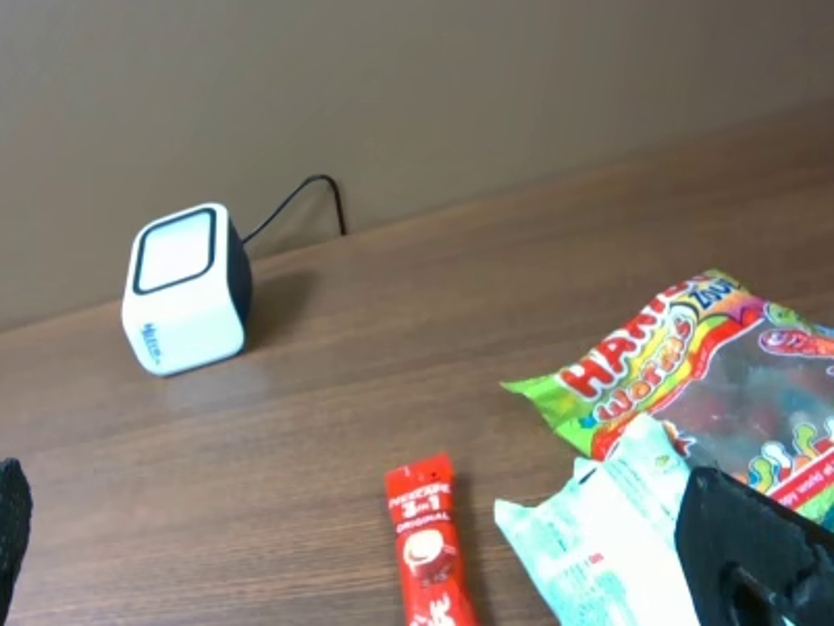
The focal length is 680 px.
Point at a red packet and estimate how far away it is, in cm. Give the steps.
Location: (431, 560)
Endpoints: (395, 549), (457, 539)
Size in the image = sqrt((457 - 395)**2 + (549 - 539)**2) = 63 px
Real size ~ 2.8 cm
Depth = focal length * real size / size in the image = 680 * 2.8 / 63 = 30.2 cm
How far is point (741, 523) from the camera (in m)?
0.080
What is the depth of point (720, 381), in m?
0.295
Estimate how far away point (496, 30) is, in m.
0.552
